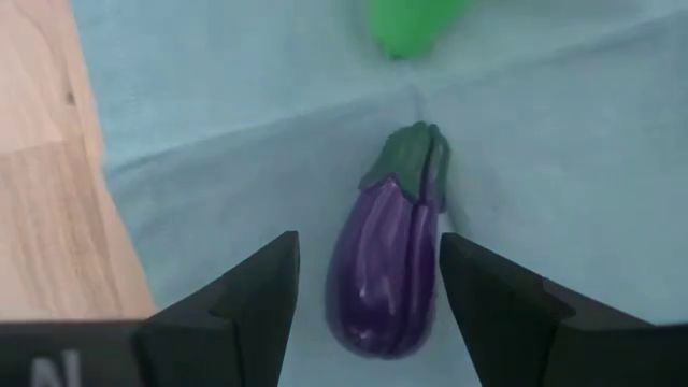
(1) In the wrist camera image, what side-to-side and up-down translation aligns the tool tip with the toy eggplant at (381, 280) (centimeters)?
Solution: right by 0.1, then down by 0.6
